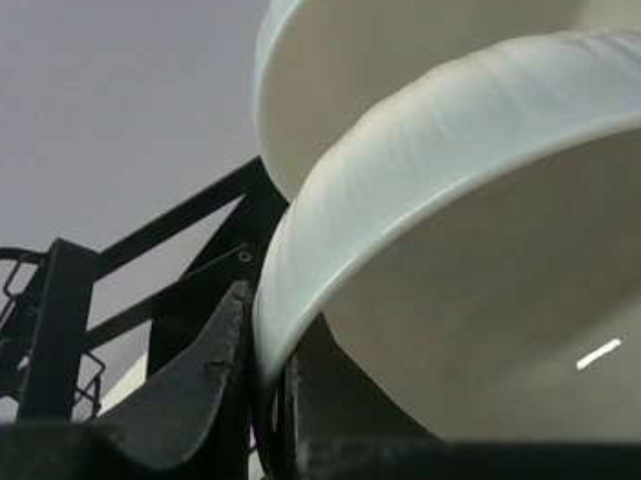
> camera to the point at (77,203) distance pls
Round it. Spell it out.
Forty-three centimetres
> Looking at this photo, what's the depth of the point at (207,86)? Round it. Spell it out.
Thirty-nine centimetres
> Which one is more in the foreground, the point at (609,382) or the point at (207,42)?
The point at (609,382)
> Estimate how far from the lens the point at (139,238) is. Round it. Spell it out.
Thirty-one centimetres
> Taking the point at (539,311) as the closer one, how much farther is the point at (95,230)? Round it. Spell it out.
Twenty-six centimetres
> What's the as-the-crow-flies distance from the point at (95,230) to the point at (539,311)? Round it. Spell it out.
Thirty-three centimetres
